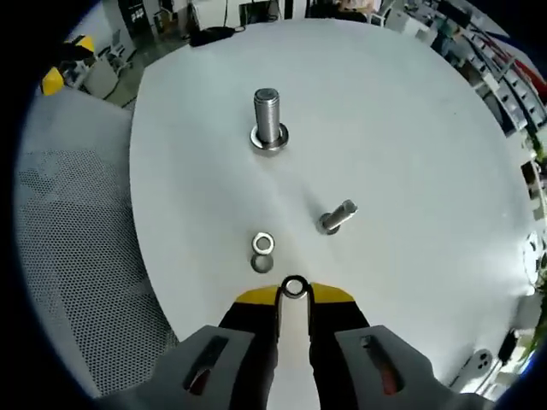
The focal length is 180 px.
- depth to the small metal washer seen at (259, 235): 15 cm
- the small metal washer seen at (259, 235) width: 2 cm
